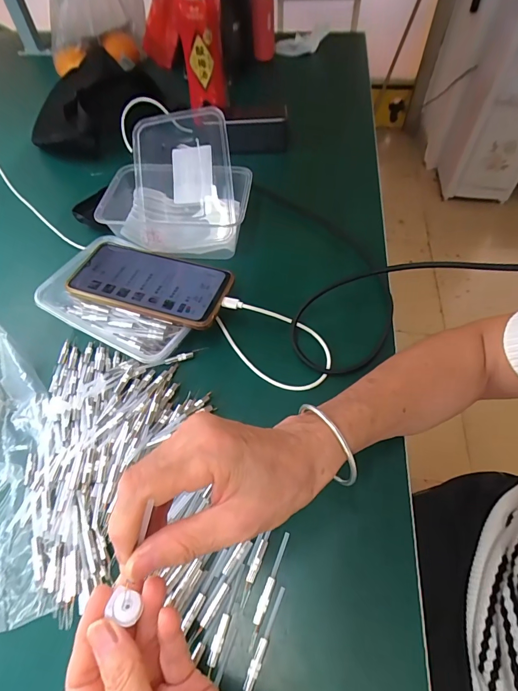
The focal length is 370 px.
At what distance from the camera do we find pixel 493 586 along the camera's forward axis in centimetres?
33.6

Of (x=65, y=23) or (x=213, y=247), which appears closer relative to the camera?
(x=213, y=247)

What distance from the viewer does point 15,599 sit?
0.263 metres

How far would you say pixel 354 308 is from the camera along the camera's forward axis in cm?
43.0

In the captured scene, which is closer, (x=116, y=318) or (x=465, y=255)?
(x=116, y=318)

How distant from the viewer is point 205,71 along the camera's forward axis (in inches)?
24.02

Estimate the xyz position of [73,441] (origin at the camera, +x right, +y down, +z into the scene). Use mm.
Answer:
(-159, 83, 318)

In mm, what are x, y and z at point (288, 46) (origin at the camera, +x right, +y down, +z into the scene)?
(77, -783, 968)

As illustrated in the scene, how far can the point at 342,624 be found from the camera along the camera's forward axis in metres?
0.254

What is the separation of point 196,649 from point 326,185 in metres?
0.783

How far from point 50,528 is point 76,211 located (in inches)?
15.25

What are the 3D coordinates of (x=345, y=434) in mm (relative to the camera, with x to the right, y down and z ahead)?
(57, 59, 245)

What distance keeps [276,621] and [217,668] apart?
45 millimetres

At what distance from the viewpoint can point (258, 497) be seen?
0.195 meters

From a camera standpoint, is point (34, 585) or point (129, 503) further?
point (34, 585)

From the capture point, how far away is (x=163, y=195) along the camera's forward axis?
1.604ft

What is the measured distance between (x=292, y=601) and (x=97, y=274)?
1.151 feet

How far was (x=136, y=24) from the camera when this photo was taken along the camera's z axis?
0.783 metres

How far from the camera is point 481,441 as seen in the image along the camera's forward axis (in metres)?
0.515

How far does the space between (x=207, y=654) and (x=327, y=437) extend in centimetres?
16.2

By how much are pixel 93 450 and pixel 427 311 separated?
134.6 cm

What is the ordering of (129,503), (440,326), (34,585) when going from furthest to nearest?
1. (440,326)
2. (34,585)
3. (129,503)

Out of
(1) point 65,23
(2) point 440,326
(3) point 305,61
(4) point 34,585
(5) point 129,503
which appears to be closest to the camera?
(5) point 129,503
